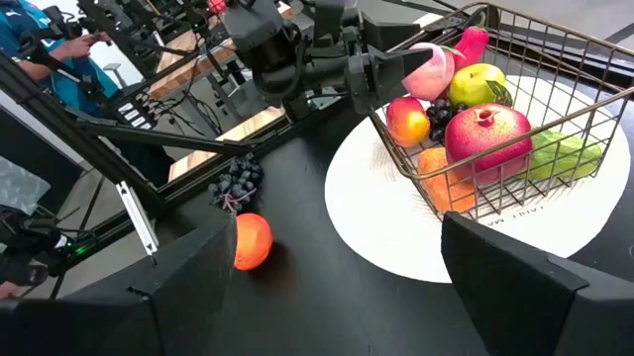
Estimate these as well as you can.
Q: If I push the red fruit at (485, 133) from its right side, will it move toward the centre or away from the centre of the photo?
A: Toward the centre
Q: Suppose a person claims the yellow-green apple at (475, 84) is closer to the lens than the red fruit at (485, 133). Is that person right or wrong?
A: Wrong
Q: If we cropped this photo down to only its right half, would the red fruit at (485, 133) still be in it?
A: Yes
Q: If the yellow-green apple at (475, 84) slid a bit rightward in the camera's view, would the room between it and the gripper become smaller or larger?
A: Larger
